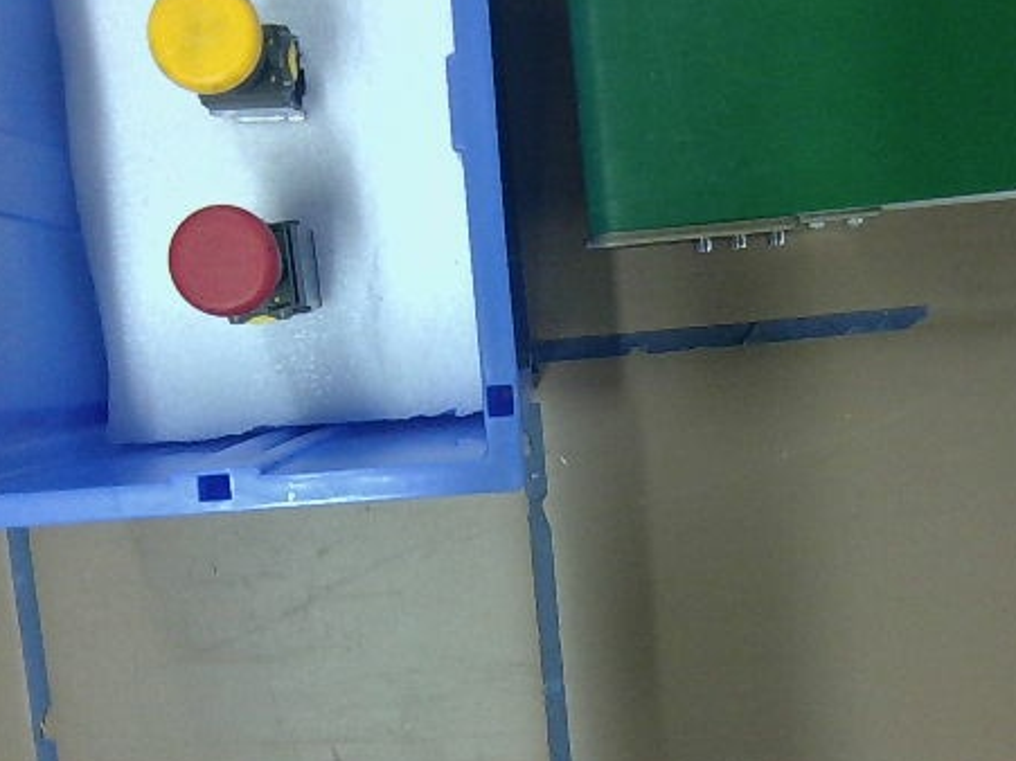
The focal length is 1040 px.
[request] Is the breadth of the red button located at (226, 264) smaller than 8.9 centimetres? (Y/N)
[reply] Y.
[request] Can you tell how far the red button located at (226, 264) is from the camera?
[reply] ~362 millimetres.
